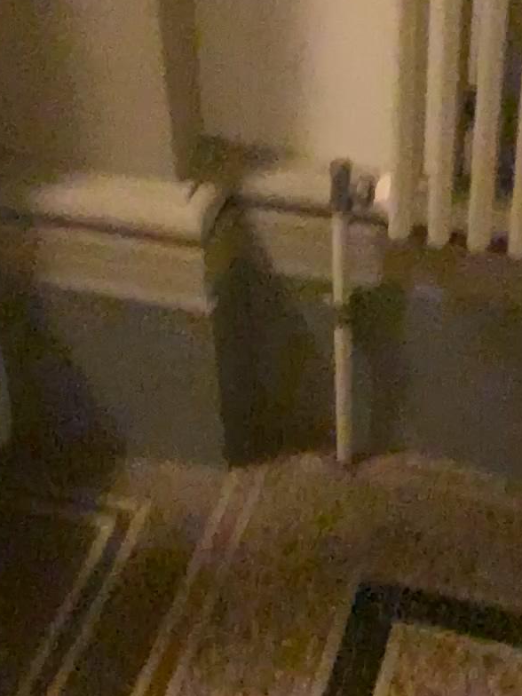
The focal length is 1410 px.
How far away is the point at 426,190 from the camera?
5.21 feet

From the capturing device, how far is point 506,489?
73.5 inches

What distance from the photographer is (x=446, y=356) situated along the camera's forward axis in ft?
6.01

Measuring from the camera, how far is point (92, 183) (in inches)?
67.8

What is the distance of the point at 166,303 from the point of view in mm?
1781

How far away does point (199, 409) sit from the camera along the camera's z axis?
1.89m

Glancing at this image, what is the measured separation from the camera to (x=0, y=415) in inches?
77.4

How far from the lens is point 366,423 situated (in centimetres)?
193
